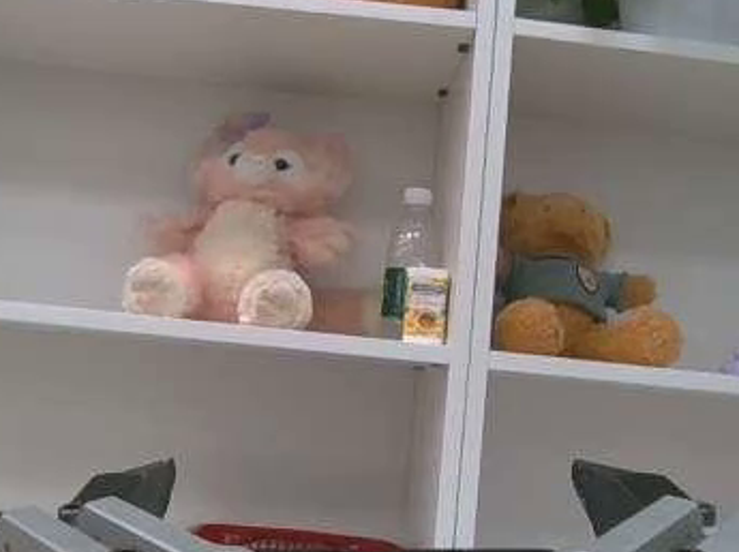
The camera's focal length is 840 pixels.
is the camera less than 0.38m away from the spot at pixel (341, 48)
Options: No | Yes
No

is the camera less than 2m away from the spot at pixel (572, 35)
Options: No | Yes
Yes

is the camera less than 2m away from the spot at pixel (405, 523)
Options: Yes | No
Yes

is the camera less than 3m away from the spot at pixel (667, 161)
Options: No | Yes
Yes

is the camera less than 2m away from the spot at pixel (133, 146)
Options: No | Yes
Yes

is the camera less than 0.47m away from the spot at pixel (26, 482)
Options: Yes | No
No

